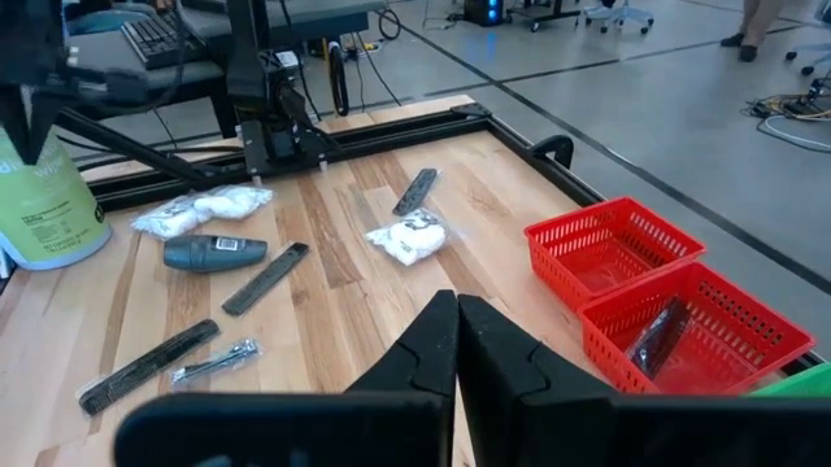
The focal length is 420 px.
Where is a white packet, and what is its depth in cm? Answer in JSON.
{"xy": [410, 239], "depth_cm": 51.0}
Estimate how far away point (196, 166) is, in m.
0.655
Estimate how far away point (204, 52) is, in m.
0.986
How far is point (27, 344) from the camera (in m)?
0.437
